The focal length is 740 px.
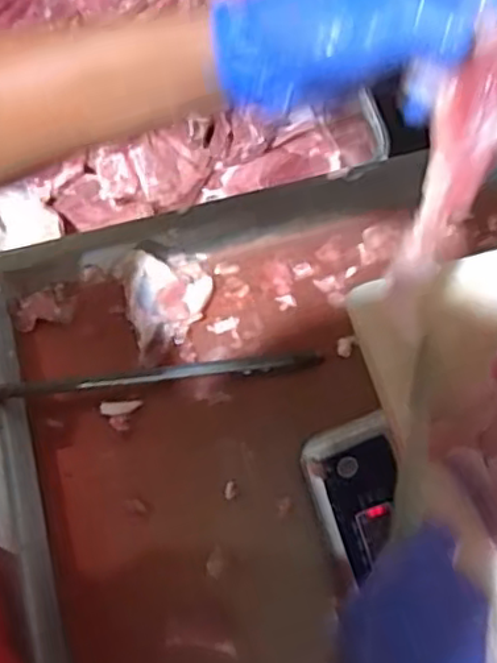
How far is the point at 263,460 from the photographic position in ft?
2.031

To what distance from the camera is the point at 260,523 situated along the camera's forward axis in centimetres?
60.2

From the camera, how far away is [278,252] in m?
0.689

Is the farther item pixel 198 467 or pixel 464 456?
pixel 198 467

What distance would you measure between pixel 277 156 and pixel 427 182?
74.2cm

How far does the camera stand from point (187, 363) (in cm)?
64.7

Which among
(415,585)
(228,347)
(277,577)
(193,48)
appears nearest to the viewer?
(193,48)

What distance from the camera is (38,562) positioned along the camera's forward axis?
591 mm

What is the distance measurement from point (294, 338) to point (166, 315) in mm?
114

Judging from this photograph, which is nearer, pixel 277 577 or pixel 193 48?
pixel 193 48

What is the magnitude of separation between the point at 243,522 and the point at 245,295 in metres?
0.196

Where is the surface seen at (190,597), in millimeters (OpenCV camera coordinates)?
(-45, 199, 584)

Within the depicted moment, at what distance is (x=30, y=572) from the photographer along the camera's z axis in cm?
58.0

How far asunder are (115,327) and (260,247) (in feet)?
0.500

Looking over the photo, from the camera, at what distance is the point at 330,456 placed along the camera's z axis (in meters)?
0.579

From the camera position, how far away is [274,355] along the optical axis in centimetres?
64.9

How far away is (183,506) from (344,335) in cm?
20.0

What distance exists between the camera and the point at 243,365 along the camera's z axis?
643 mm

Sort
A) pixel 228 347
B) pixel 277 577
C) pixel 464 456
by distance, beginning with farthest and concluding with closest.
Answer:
pixel 228 347 > pixel 277 577 > pixel 464 456

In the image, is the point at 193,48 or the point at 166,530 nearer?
the point at 193,48

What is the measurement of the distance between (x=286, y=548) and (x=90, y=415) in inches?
7.56

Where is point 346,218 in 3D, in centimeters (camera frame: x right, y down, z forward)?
(9.2, -11.0, 70.3)

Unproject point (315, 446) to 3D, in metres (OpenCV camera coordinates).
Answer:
(0.052, 0.086, 0.590)
